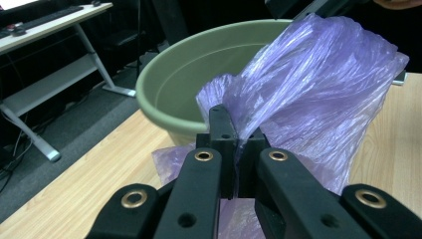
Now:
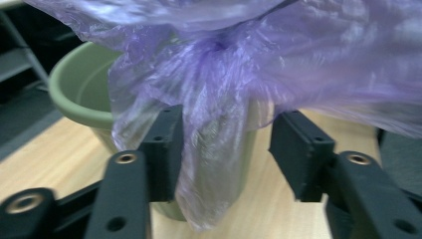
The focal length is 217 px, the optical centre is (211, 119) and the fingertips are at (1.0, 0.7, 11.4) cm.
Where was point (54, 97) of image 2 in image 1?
[141, 102]
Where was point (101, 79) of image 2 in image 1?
[171, 83]
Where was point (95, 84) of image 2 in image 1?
[167, 88]
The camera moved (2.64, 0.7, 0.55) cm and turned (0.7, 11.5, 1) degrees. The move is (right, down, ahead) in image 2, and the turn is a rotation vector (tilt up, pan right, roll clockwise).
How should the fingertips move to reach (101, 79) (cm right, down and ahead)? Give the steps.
Same point in image 1: (171, 83)
Lens distortion: small, but the point shifts too little to triangulate reliably
Estimated depth ≈ 25.9 cm
Right of the camera = (x − centre x) × depth ÷ focal length = (101 − 211) × 25.9 ÷ 217 = -13.1 cm
Down from the camera = (y − centre y) × depth ÷ focal length = (79 − 119) × 25.9 ÷ 217 = -4.8 cm
Offset = (right, down, depth) − fingertips = (-13.1, -4.8, 25.9) − (1.0, 0.7, 11.4) = (-14.1, -5.5, 14.5) cm
Between the fingers? no
